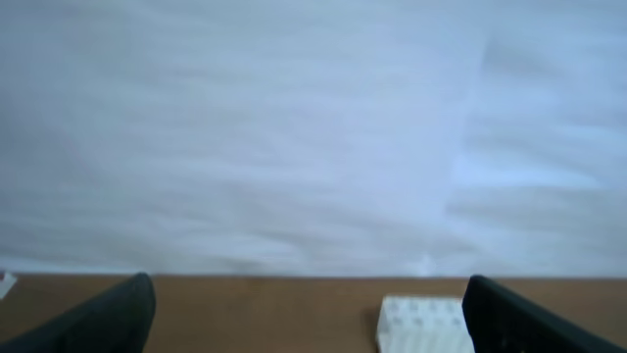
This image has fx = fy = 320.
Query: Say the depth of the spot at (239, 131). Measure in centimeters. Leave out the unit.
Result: 50.7
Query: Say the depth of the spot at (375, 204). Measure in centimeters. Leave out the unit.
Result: 57.3
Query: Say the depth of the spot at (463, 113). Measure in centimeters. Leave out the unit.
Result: 50.1
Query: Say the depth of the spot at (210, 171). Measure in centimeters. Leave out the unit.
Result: 53.7
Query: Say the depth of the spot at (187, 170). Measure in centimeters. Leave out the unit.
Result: 53.5
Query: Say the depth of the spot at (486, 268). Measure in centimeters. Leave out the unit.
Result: 64.9
